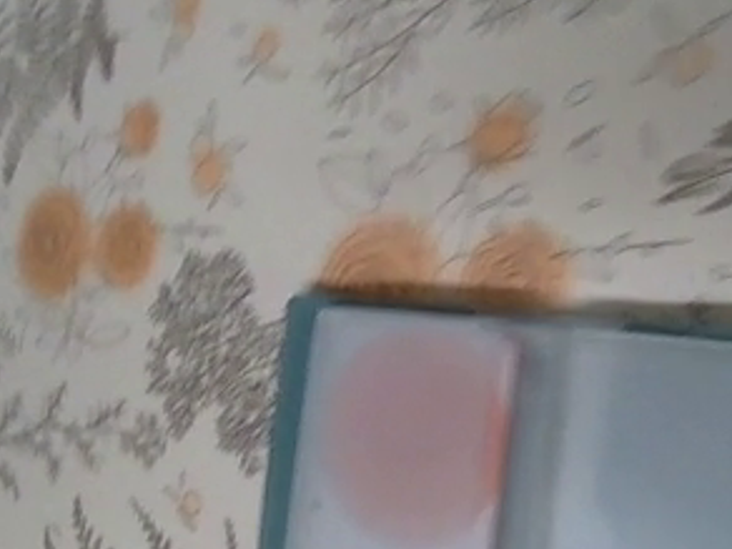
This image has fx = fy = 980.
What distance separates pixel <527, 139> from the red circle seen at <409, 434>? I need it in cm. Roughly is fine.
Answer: 8
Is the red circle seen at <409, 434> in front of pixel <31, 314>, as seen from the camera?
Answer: yes
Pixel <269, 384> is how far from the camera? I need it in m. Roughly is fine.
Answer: 0.29
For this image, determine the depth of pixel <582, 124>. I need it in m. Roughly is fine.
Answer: 0.24
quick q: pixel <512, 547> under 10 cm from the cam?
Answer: no
